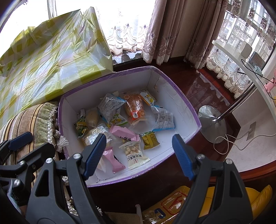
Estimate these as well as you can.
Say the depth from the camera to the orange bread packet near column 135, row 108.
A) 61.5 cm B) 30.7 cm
B) 30.7 cm

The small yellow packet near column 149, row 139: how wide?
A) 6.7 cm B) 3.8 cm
B) 3.8 cm

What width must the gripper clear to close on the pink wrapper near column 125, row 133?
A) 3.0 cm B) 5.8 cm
A) 3.0 cm

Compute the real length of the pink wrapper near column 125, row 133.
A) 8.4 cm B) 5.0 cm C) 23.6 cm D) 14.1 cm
A) 8.4 cm

